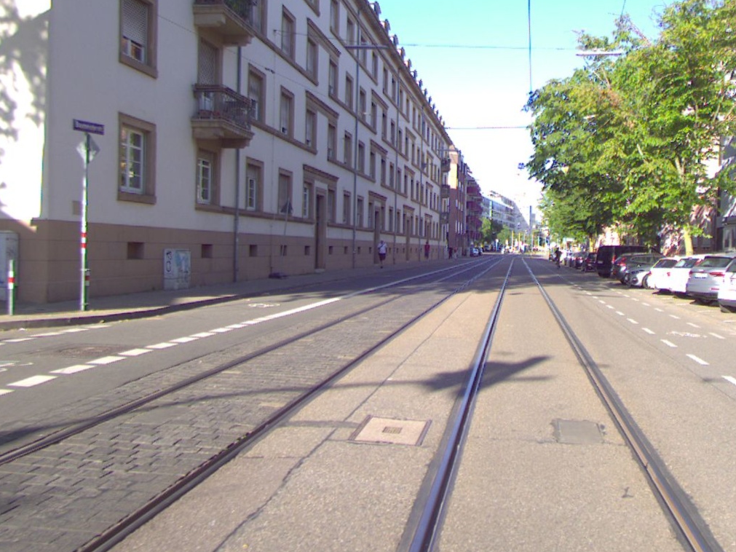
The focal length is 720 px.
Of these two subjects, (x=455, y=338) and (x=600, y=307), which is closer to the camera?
(x=455, y=338)

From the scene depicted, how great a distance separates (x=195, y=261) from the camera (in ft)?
72.4

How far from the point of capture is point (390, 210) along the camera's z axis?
5542 centimetres

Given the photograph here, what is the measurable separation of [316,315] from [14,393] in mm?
8056

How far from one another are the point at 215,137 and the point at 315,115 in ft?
38.2

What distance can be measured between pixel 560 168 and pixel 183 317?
34258mm

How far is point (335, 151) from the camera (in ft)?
124

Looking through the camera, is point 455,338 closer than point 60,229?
Yes

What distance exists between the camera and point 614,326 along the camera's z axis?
45.9ft

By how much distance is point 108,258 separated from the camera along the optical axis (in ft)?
57.7

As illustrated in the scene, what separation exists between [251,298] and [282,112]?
12.7 meters

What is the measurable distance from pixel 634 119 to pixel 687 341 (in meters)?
20.3

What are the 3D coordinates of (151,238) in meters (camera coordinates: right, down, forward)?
(-5.65, -0.95, 19.44)

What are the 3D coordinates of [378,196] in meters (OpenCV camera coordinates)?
(0.81, -5.24, 49.38)

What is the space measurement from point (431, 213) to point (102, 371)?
71.0 metres

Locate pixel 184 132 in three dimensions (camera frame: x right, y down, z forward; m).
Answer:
(-5.23, -3.97, 21.09)

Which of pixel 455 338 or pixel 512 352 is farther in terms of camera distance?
pixel 455 338

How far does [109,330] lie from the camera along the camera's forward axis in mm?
11962

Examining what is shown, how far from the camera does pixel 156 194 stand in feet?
64.3

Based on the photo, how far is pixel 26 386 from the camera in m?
7.53

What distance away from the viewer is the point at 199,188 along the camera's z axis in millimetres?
22798

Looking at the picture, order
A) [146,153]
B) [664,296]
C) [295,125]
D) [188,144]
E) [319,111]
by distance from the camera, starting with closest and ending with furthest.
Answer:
1. [146,153]
2. [188,144]
3. [664,296]
4. [295,125]
5. [319,111]

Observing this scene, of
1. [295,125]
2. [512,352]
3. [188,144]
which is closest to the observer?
[512,352]
